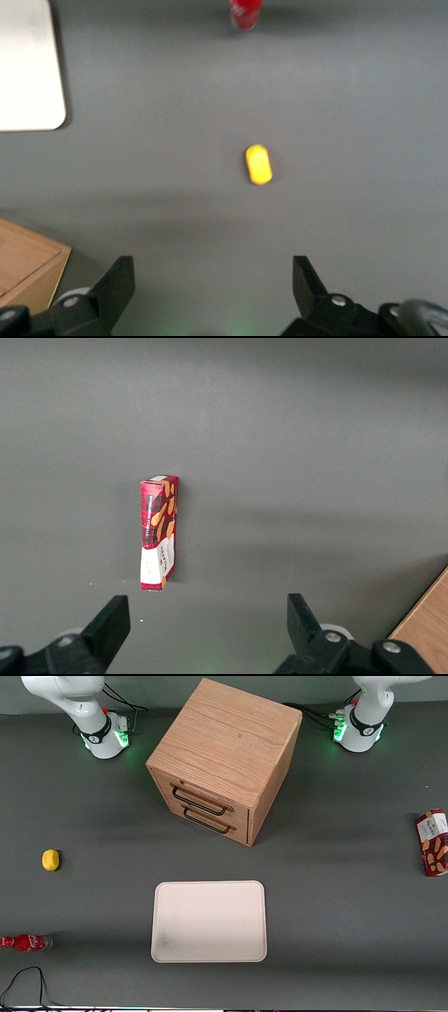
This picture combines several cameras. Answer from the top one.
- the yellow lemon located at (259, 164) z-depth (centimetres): 54.0
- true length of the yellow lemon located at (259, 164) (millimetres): 83
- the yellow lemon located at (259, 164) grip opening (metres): 0.045
